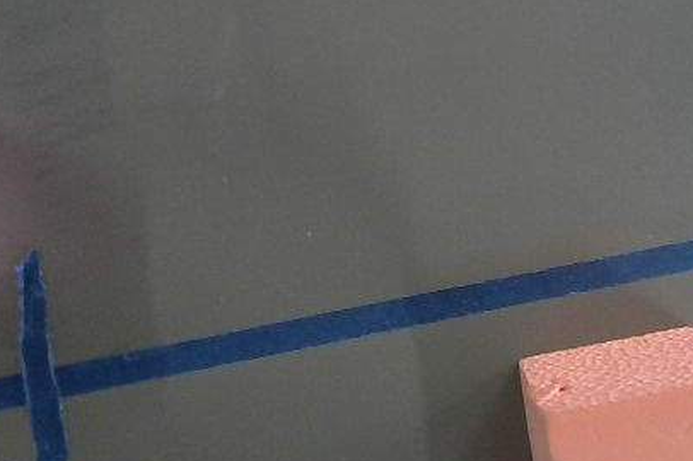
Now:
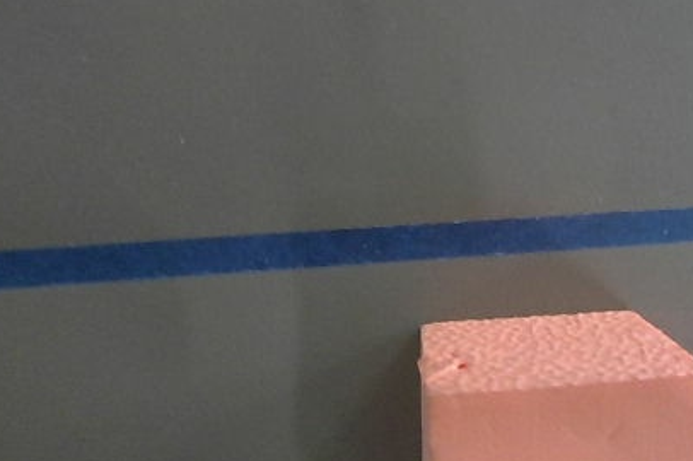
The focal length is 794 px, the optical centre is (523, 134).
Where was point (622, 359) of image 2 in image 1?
[687, 368]
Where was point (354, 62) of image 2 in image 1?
[436, 152]
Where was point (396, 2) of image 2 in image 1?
[463, 99]
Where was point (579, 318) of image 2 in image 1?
[647, 338]
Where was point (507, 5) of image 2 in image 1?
[553, 88]
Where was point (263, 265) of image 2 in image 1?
[385, 327]
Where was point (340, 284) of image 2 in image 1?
[448, 334]
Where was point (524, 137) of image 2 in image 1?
[581, 194]
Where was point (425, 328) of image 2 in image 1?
[523, 362]
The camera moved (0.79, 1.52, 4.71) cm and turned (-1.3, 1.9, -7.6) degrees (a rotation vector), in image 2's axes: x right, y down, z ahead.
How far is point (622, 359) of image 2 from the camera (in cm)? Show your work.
Match in image 1: (687, 368)
Lens distortion: small
Corrected for the turn = (687, 368) rotated by (1.3, -1.9, 7.6) degrees = (628, 365)
Parallax in x = 628 − 622 = 6 px, too small to triangulate
Depth ≈ 17.8 cm
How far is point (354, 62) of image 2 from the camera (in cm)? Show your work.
Match in image 1: (436, 152)
Lens distortion: small
Corrected for the turn = (436, 152) rotated by (1.3, -1.9, 7.6) degrees = (409, 121)
Parallax in y = 121 − 62 = 59 px
Pixels from centre = 121 − 134 = -13 px
Depth = (focal length × move down − pixels from centre × move ahead) ÷ parallax = (794 × 1.52 − (-13) × 4.71) ÷ 59 = (1206.88 − (-61.23)) ÷ 59 = 1268.11 ÷ 59 = 21.5 cm
